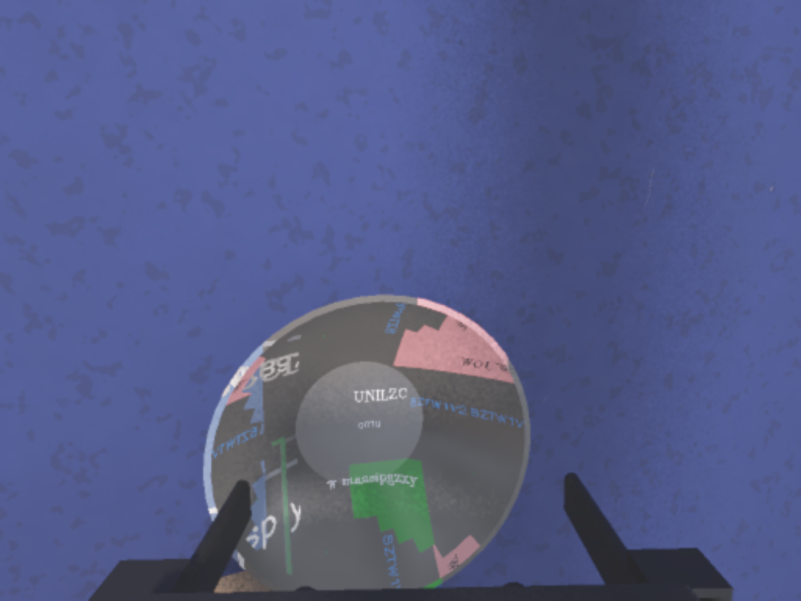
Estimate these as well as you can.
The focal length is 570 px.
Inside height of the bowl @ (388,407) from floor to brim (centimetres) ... 2.8
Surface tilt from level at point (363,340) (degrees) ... 45
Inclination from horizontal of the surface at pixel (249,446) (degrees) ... 47
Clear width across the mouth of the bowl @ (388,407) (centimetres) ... 9.8
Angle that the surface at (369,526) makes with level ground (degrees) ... 45
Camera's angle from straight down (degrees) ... 18
